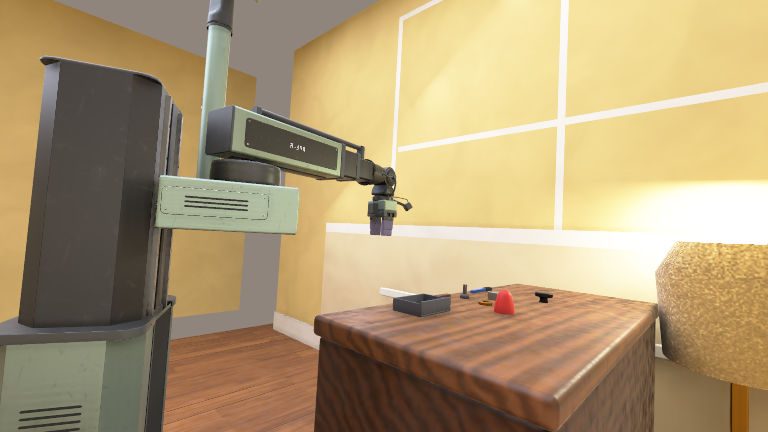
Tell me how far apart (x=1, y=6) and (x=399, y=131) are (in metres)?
3.523

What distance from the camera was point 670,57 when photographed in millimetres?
1530

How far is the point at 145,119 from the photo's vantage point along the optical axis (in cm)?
59.7

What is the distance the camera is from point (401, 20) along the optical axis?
269.5 cm

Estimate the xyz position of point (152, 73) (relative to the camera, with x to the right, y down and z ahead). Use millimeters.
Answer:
(-2465, -1517, 3690)

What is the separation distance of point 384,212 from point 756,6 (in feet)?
5.529

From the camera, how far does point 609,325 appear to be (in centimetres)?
92.9

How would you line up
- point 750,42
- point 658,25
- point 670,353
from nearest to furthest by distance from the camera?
point 670,353
point 750,42
point 658,25

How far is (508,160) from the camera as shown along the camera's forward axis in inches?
79.14

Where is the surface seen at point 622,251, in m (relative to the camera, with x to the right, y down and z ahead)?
(1.089, 0.162, 1.582)

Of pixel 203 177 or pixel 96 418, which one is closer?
pixel 96 418

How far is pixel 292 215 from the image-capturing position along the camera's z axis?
0.652m

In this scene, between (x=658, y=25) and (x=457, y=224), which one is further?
(x=457, y=224)

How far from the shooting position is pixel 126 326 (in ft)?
1.830

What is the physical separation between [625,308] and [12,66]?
15.273 feet

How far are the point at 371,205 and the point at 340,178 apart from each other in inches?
8.89

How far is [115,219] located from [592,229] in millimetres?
1839

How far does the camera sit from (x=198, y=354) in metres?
2.811

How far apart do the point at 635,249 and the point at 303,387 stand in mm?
2095

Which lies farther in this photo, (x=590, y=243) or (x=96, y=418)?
(x=590, y=243)

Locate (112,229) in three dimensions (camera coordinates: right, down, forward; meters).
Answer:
(-0.440, 0.022, 0.561)

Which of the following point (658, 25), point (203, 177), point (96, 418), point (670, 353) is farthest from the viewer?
point (658, 25)

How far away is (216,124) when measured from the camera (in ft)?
2.295
